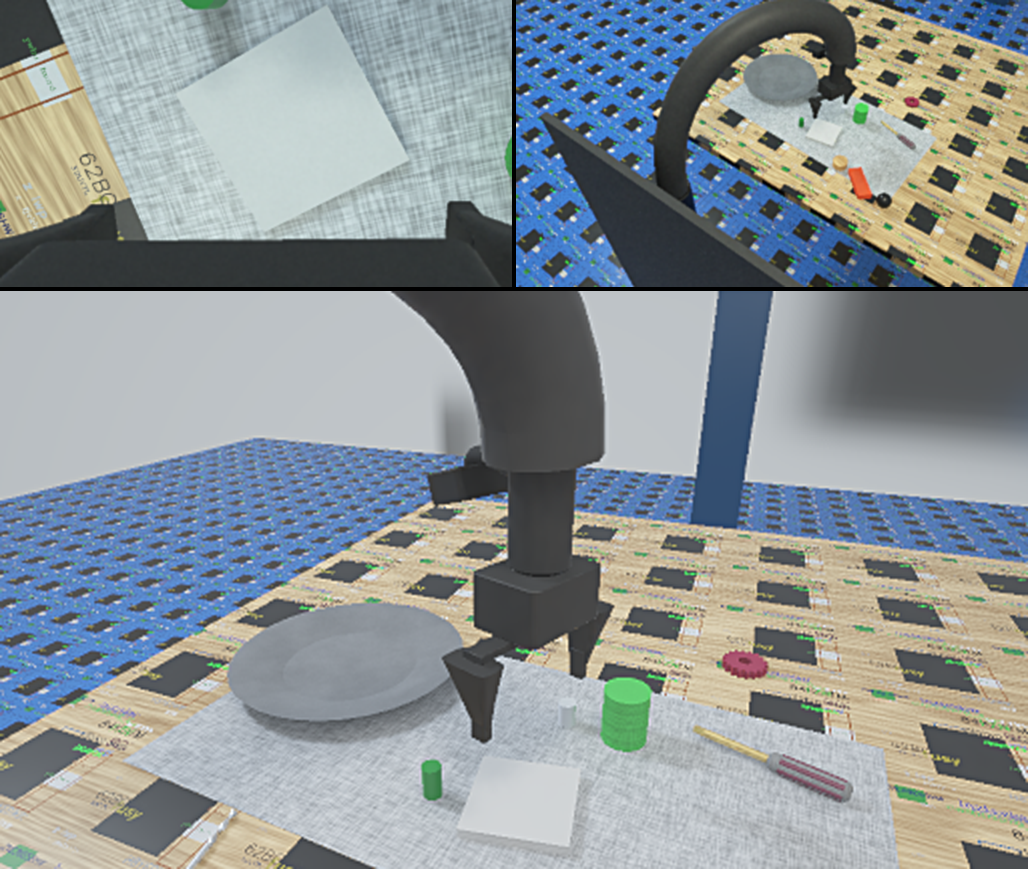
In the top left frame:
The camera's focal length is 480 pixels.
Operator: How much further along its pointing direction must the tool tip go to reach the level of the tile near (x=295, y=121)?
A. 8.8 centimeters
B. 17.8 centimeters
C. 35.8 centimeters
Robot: A
